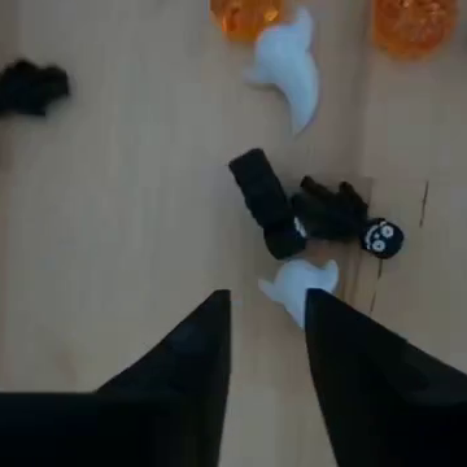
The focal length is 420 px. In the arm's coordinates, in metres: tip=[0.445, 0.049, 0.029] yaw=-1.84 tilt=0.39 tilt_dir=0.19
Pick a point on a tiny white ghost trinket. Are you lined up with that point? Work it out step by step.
Tiny white ghost trinket: at (296, 284)
Going straight down, the gripper lands at: (272, 291)
Offset right in the picture ≈ 0.007 m
Offset up in the picture ≈ 0.003 m
Picture right, in the arm's axes = (cos(yaw), sin(yaw)) = (cos(-1.84), sin(-1.84)) = (-0.266, -0.964)
Picture up, in the arm's axes = (-sin(yaw), cos(yaw)) = (0.964, -0.266)
Move = offset right · picture right + offset up · picture up = 0.007 · (-0.266, -0.964) + 0.003 · (0.964, -0.266) = (0.001, -0.008) m
Goal = tip + move = (0.445, 0.049) + (0.001, -0.008) = (0.446, 0.041) m
Length of the move = √(0.001² + (-0.008)²) = 0.008 m
Lined up (within 0.02 m)? 0.008 < 0.02, so yes
